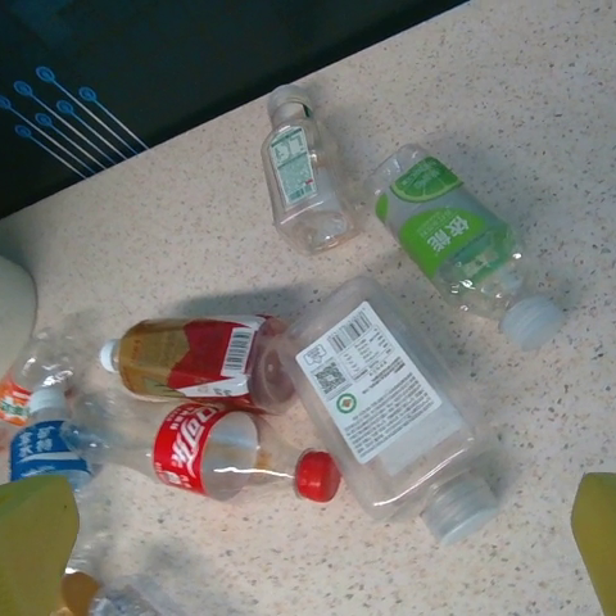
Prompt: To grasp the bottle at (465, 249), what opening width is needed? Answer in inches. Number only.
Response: 2.2

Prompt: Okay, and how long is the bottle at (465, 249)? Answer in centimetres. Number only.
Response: 16.0

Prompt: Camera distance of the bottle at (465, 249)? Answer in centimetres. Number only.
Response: 30.0

